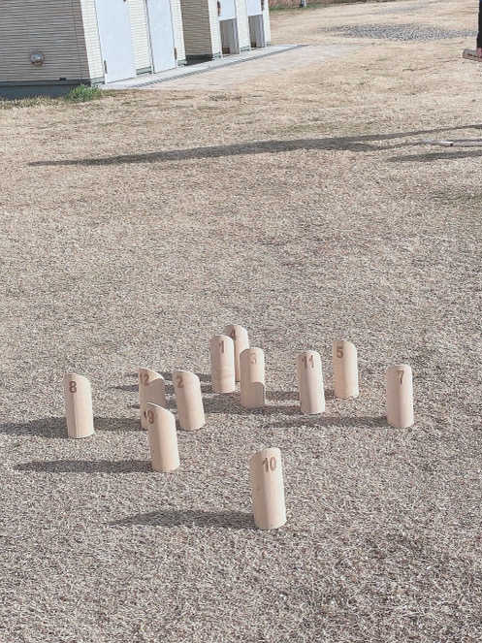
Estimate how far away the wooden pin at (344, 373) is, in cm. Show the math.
Edge pixels: (343, 340), (346, 399)
Actual size ≈ 26.5 cm
Size in pixels = sqrt((346 - 343)^2 + (399 - 340)^2) = 59 px
Focal length ≈ 980 px
Depth = focal length * actual size / size in pixels = 980 * 26.5 / 59 = 440.2 cm
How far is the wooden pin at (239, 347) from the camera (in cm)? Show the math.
Edge pixels: (225, 328), (238, 383)
Actual size ≈ 27.0 cm
Size in pixels = sqrt((238 - 225)^2 + (383 - 328)^2) = 57 px
Depth = focal length * actual size / size in pixels = 980 * 27.0 / 57 = 464.2 cm
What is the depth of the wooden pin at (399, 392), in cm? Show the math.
Edge pixels: (399, 363), (399, 428)
Actual size ≈ 27.2 cm
Size in pixels = 428 - 363 = 65 px
Depth = focal length * actual size / size in pixels = 980 * 27.2 / 65 = 410.1 cm
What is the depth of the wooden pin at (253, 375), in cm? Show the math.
Edge pixels: (252, 348), (252, 409)
Actual size ≈ 27.3 cm
Size in pixels = 409 - 348 = 61 px
Depth = focal length * actual size / size in pixels = 980 * 27.3 / 61 = 438.6 cm
